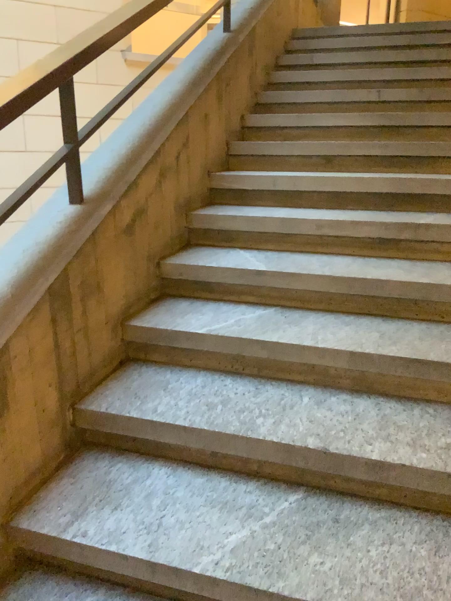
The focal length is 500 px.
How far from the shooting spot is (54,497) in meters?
1.33

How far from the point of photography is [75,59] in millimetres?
1513

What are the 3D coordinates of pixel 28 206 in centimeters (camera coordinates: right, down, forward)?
(-64, -28, 164)

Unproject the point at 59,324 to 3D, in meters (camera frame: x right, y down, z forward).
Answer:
(-0.47, 0.08, 1.42)

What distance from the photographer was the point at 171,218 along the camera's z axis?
2135mm

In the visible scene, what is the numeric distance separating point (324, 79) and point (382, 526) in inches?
117

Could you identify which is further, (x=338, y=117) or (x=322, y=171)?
(x=338, y=117)

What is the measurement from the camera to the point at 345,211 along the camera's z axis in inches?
87.8

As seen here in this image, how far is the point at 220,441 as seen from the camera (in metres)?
1.38

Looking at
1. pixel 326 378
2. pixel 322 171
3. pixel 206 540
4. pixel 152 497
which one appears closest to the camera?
pixel 206 540

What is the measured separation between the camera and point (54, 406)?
1.42 meters

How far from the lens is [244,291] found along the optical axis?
76.8 inches

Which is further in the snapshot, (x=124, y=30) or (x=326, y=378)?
(x=124, y=30)

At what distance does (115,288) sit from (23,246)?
34cm

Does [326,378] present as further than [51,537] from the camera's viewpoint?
Yes

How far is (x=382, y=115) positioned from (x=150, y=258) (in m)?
1.82

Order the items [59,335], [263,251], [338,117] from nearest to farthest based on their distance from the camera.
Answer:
[59,335] → [263,251] → [338,117]

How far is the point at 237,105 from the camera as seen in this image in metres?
2.92

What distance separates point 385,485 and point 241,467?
0.38 m

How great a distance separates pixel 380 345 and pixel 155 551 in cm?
88

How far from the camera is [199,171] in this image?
2.44 m

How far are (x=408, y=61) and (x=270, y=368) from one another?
2.86 m

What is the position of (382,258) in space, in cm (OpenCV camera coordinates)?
(63, -14, 199)
